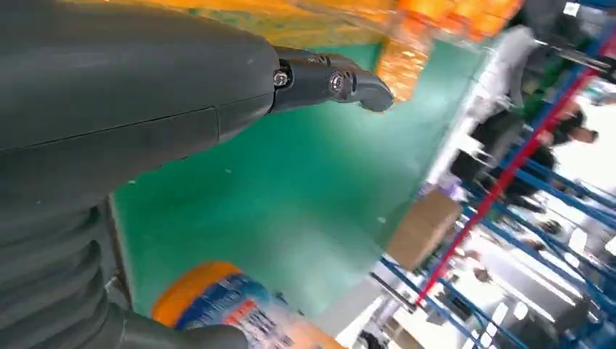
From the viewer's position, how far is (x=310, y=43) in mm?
331

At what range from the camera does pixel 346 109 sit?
1.502 feet

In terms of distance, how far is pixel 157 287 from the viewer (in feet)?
1.203

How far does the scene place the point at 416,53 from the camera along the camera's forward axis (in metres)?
0.477

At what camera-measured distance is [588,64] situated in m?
1.847

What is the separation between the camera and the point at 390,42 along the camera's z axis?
428mm

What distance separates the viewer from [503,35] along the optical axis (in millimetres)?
744
